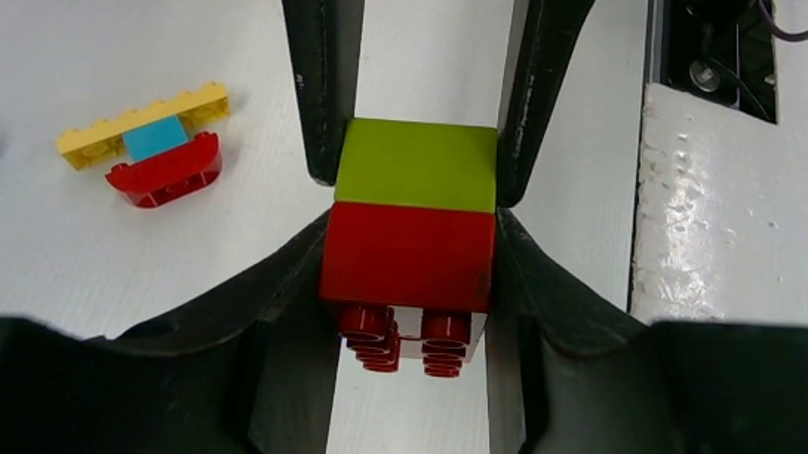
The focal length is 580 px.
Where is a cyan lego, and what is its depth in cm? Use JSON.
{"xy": [165, 134], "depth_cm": 33.1}
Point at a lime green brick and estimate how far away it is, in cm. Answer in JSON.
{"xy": [402, 163], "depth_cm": 11.4}
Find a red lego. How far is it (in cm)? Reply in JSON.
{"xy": [405, 270], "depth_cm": 10.4}
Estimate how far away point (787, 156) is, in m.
0.49
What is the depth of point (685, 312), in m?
0.41
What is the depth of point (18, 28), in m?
0.36
